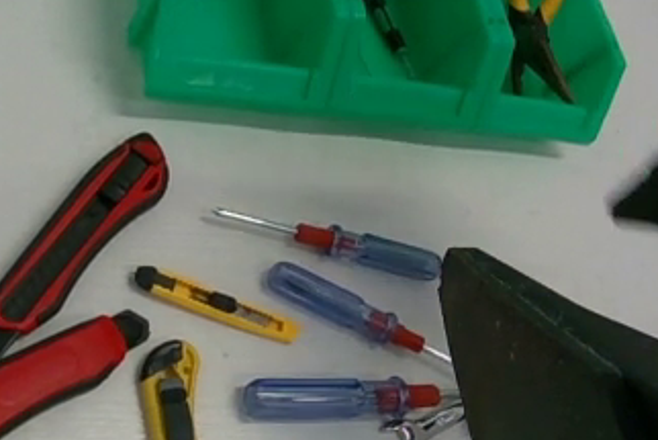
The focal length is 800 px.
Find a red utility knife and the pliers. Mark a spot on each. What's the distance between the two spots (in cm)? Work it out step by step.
Red utility knife: pixel (125, 185), depth ≈ 44.2 cm
Pliers: pixel (528, 23), depth ≈ 60.1 cm
Offset across the image ≈ 30.7 cm
Depth offset = 60.1 - 44.2 = 15.9 cm
Straight-line distance = sqrt(offset across the image^2 + depth offset^2) = sqrt(30.7^2 + 15.9^2) = 34.6 cm
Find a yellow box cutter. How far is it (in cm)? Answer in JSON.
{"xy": [170, 371], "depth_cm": 41.5}
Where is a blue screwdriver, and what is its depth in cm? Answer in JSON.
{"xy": [364, 248], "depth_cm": 49.4}
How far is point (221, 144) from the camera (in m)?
0.503
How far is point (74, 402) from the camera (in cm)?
39.4
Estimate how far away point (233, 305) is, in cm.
44.5
